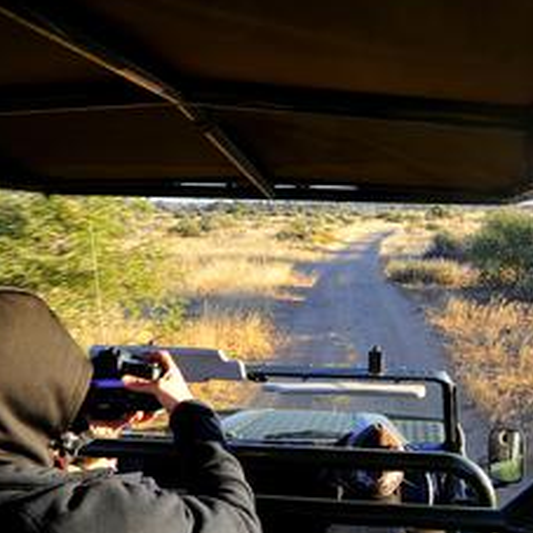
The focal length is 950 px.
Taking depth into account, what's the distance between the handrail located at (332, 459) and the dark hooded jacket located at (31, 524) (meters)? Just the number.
0.81
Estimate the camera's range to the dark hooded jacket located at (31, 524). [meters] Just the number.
1.27
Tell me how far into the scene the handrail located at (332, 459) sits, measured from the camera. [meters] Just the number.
1.98
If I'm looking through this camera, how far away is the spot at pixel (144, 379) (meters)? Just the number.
1.88
